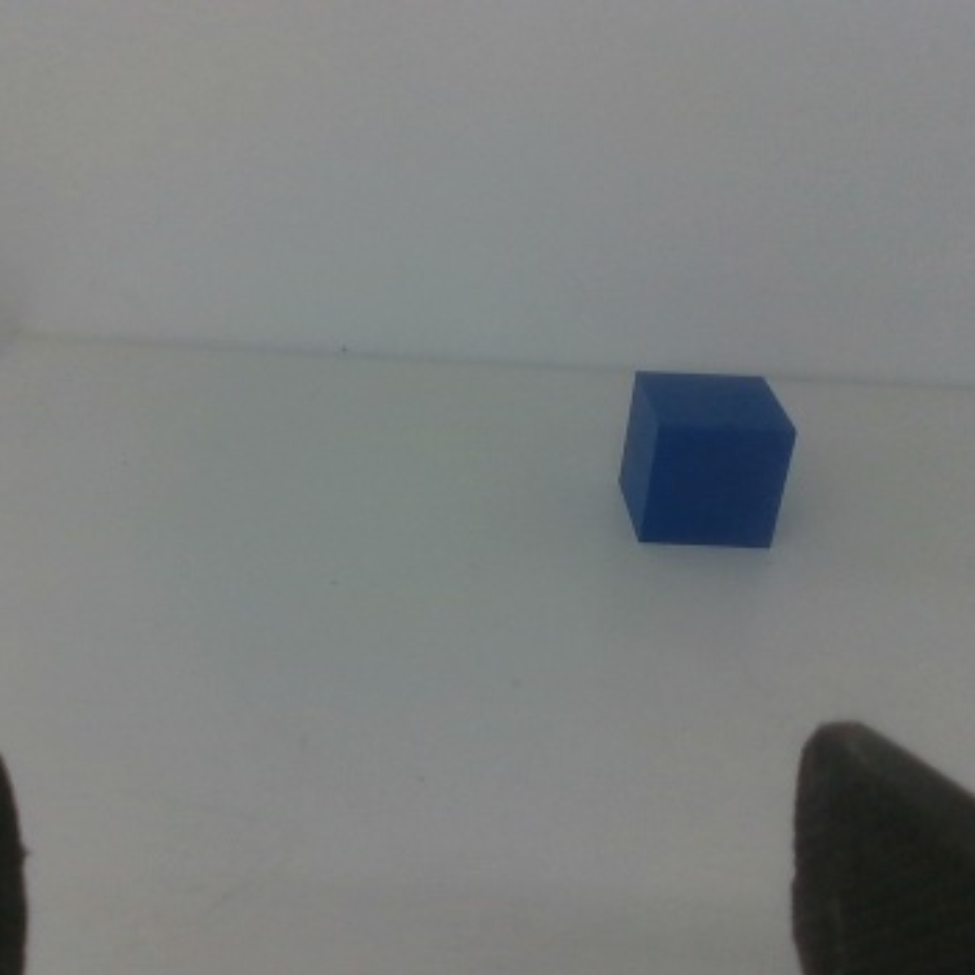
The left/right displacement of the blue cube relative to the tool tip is 116 millimeters to the right.
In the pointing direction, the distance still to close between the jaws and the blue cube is 339 millimeters.
